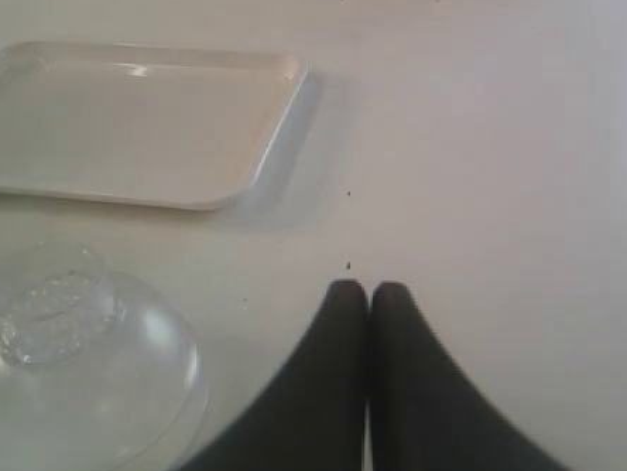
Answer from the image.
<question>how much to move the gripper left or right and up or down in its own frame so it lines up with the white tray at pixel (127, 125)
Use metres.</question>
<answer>It's 0.150 m left and 0.062 m down in the gripper's frame.</answer>
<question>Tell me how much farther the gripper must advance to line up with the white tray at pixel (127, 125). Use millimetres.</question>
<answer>About 339 mm.</answer>
